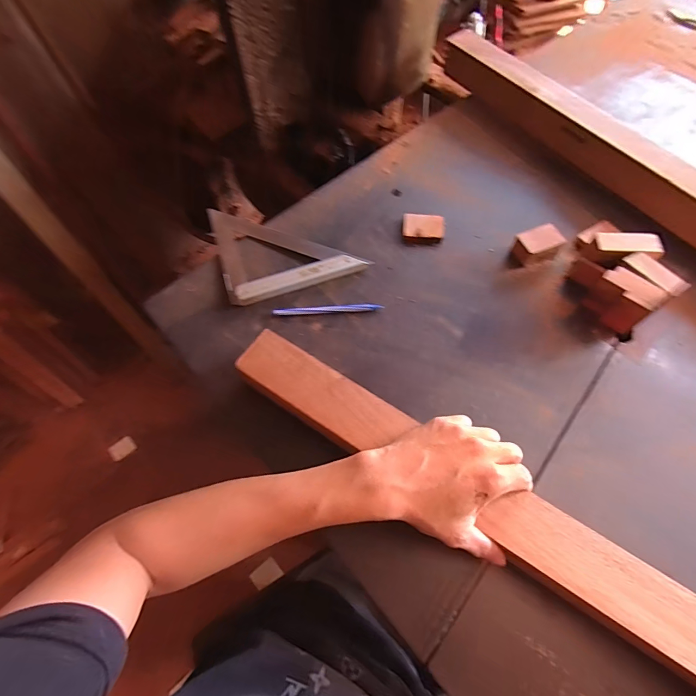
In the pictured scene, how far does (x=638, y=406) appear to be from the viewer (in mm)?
432

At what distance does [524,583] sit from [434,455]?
0.17 m

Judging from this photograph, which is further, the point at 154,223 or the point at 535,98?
the point at 154,223

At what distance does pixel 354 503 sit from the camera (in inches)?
11.96

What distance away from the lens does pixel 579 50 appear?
0.75m

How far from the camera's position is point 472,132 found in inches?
25.46

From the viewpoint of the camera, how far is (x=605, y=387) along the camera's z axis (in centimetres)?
44.5

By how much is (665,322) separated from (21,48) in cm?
137.5

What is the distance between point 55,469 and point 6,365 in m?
0.36

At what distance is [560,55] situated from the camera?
29.15 inches

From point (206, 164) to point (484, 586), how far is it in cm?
109.0

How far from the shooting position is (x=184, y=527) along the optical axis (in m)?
0.31

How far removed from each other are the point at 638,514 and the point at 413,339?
0.969 feet

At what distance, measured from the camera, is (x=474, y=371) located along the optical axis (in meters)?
0.46

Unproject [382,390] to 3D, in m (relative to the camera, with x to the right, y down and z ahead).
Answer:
(0.040, 0.049, 0.446)

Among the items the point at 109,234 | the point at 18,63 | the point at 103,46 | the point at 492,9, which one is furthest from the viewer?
the point at 492,9

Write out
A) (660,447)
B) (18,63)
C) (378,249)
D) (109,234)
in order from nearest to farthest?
(660,447) → (378,249) → (18,63) → (109,234)

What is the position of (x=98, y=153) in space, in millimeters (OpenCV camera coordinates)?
(-732, -571, 1121)

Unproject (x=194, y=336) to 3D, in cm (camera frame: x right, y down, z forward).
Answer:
(-19.5, -1.4, 48.5)

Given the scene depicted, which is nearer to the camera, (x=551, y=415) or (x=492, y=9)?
(x=551, y=415)

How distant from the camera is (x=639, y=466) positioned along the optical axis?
408mm

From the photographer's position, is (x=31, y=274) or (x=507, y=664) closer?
(x=507, y=664)

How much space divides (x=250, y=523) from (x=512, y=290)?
42.3cm
